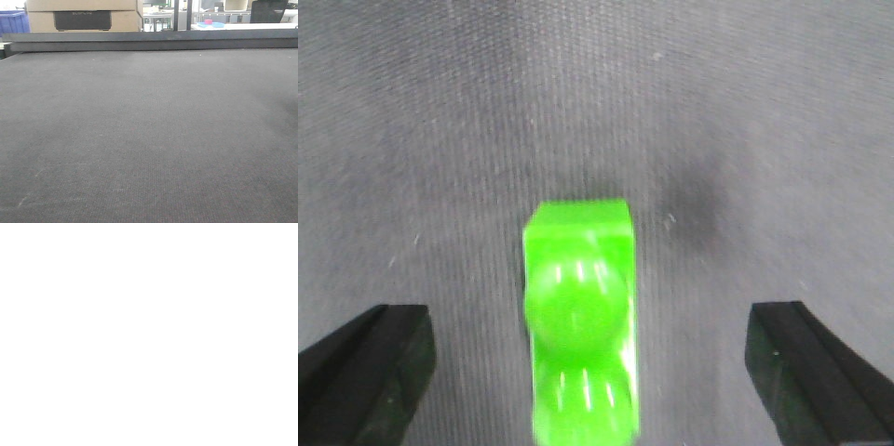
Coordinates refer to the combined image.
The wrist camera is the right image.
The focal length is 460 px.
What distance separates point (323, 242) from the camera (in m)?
0.161

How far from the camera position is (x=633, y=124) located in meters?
0.143

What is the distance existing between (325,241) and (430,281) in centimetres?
3.9

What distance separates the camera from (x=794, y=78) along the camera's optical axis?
0.138m

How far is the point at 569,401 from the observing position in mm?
120

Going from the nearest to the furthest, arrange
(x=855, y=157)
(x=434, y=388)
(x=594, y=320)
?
(x=594, y=320), (x=855, y=157), (x=434, y=388)

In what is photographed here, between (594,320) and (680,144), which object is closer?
(594,320)

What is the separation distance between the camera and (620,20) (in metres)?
0.137

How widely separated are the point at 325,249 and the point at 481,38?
91 mm

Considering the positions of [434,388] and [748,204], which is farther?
[434,388]

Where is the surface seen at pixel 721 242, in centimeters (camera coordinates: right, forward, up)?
(4.4, 15.0, -1.3)

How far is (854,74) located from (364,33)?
149 millimetres

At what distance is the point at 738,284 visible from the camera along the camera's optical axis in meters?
0.152

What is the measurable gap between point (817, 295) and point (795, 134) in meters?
0.054

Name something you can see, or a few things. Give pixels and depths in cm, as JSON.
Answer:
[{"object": "belt", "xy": [578, 112], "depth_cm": 14.3}, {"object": "bright green studded block", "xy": [581, 325], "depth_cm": 11.9}]

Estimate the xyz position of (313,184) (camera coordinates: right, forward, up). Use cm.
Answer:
(-9.1, 15.6, 0.6)

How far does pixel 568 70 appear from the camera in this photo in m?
0.140

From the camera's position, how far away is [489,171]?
0.494 feet
